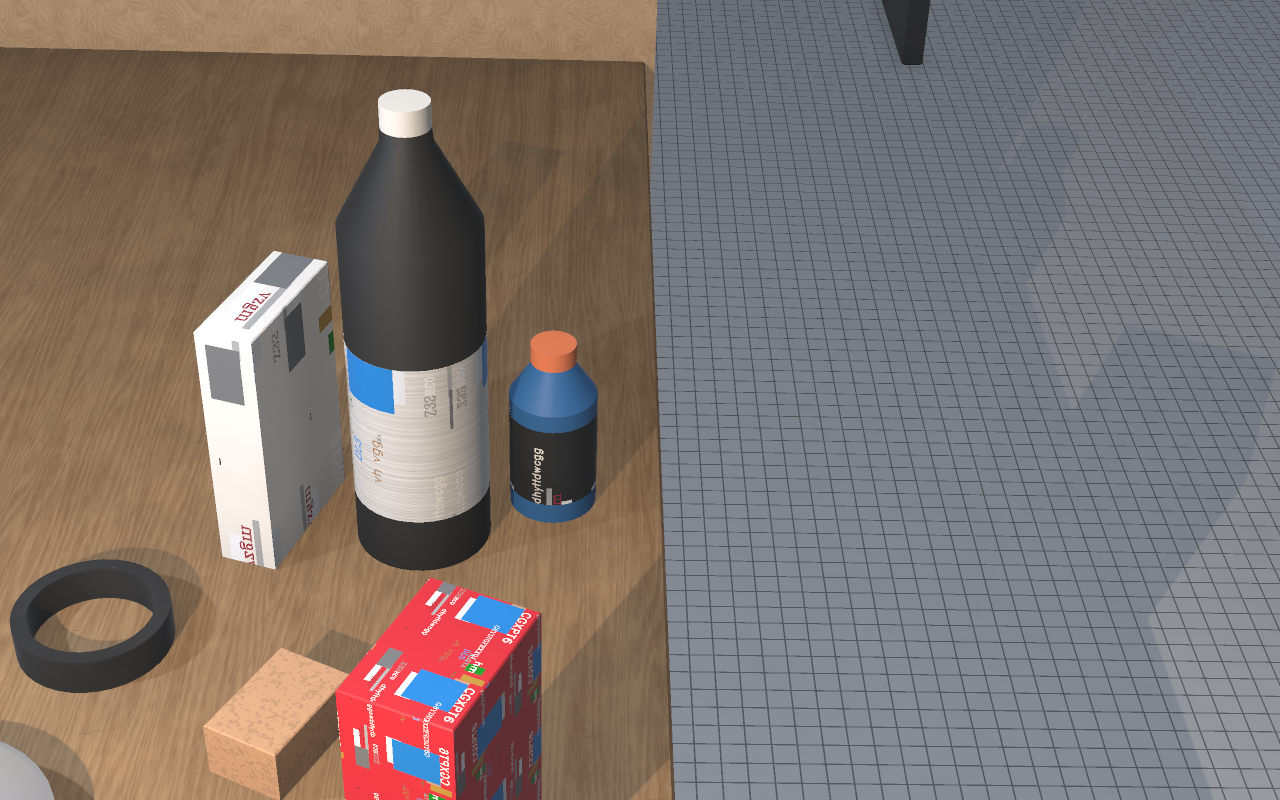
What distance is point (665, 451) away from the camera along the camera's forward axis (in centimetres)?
233.8

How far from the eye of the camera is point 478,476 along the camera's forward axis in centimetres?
115.9

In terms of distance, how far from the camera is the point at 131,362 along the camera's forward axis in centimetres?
136.0

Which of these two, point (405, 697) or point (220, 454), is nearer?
point (405, 697)

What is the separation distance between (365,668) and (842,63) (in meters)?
2.647

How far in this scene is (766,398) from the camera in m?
2.444

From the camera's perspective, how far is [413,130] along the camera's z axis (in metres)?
1.028

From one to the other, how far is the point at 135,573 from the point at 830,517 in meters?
1.238

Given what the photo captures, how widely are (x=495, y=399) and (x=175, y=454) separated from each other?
0.231 metres

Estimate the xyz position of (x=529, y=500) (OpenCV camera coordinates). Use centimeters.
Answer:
(-7.4, 6.7, 121.3)

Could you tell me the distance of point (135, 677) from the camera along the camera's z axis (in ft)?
3.553

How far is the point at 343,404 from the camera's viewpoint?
1.324m

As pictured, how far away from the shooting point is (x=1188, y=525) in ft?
7.366

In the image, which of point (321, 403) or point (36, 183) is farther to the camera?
point (36, 183)

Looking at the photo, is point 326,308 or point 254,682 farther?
point 326,308

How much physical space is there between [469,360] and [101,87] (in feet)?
2.662

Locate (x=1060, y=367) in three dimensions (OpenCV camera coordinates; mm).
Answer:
(585, -45, 2528)
